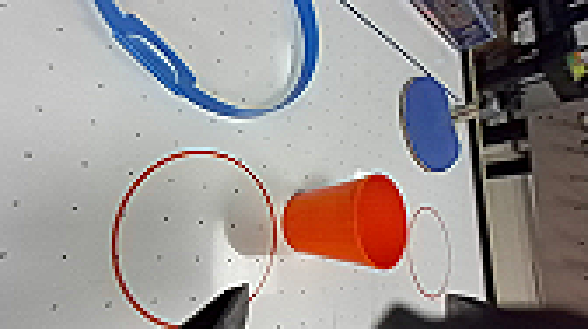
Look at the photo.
Question: For the orange cup, is its width over 10 centimetres? Return a boolean.
Answer: false

Question: How long is the orange cup, measured along its longest visible side? Roughly is fine. Reply in plain English.
Answer: 10 centimetres end to end.

Question: Pick the nearer of the orange cup and the blue-rimmed bowl near (218, 61). Reply in plain English.
Answer: The orange cup is closer.

Question: Estimate the real-world distance between the orange cup and the red-rimmed bowl near (187, 232). Roughly is fine. Reply in plain English.
Answer: Just about 11 centimetres.

